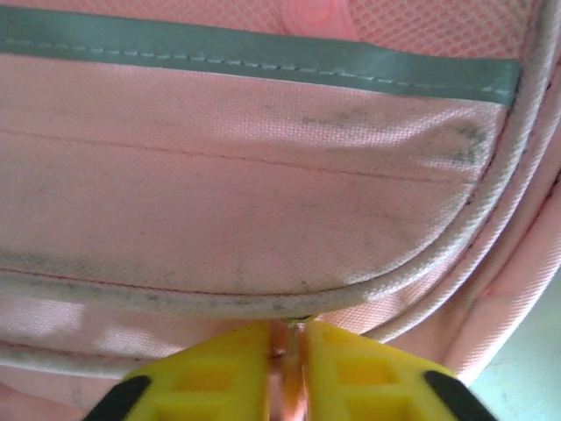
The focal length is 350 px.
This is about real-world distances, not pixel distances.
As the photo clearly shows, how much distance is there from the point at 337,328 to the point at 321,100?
0.178ft

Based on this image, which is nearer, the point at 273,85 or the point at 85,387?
the point at 273,85

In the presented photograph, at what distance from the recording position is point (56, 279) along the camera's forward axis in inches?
3.09

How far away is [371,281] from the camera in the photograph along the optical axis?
0.251 ft

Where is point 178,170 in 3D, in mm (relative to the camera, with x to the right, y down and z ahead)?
(-25, -10, 83)

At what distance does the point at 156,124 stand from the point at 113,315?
49 millimetres

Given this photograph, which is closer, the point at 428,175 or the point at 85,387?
the point at 428,175

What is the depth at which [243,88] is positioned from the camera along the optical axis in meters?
0.078

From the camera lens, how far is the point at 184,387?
6.4 centimetres

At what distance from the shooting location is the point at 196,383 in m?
0.070

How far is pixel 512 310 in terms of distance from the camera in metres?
0.096

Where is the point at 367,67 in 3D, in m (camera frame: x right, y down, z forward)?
(0.019, -0.032, 0.077)

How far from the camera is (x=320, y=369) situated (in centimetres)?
6.6

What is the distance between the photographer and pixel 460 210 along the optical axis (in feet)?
0.262

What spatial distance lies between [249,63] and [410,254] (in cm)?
5.6

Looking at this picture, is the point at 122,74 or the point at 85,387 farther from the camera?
the point at 85,387

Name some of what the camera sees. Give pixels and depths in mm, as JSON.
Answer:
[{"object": "student bag", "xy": [263, 175], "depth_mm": 84}]

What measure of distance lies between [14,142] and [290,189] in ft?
0.222
